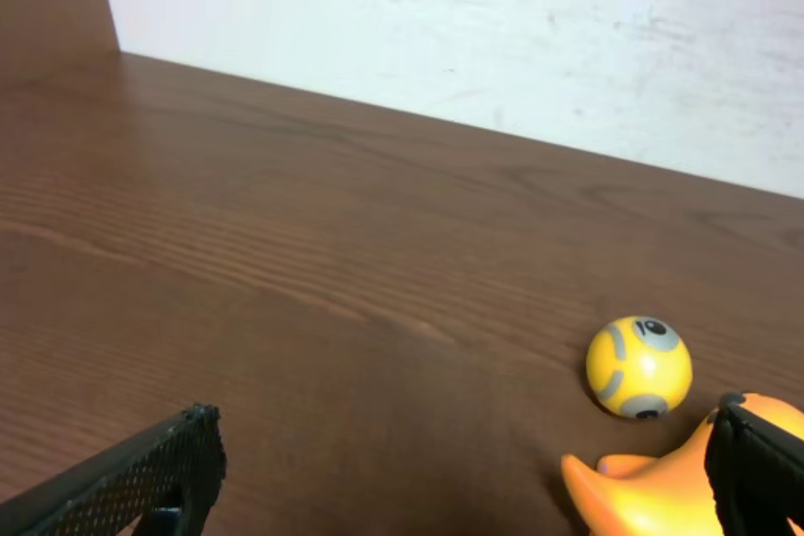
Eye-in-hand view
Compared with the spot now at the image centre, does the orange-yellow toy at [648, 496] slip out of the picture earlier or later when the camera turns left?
earlier
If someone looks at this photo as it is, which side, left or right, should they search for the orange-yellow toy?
right
